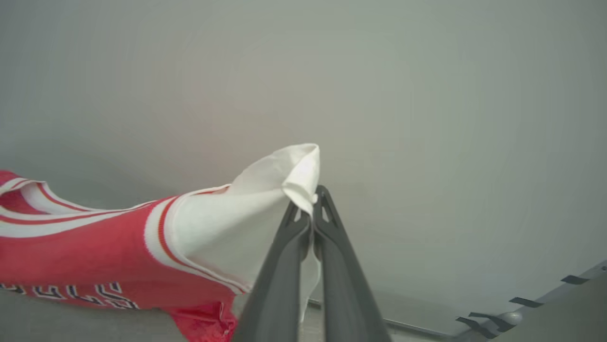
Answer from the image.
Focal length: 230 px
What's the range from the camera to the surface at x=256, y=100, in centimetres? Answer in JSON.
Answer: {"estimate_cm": 26.5}
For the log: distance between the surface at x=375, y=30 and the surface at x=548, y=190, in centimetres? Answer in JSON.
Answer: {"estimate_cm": 30.8}
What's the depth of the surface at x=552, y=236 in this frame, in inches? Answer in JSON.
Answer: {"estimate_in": 13.2}
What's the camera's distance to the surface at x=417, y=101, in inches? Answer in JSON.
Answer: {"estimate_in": 9.6}
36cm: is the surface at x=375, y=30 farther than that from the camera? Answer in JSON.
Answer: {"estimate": false}
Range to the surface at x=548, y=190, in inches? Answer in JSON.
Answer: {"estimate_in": 11.4}
